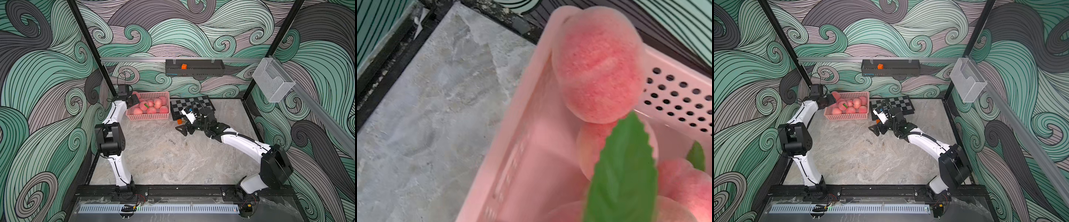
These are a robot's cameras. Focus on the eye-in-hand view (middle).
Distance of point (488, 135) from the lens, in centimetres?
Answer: Point (488, 135) sits about 28.4 cm away.
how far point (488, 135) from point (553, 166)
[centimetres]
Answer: My estimate is 7.0 cm.
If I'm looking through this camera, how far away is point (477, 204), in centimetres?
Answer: The depth is 17.9 cm.
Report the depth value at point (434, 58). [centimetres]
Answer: Looks like 31.2 cm.
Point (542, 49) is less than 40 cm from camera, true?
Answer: Yes.
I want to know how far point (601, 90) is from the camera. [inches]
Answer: About 7.5 in.
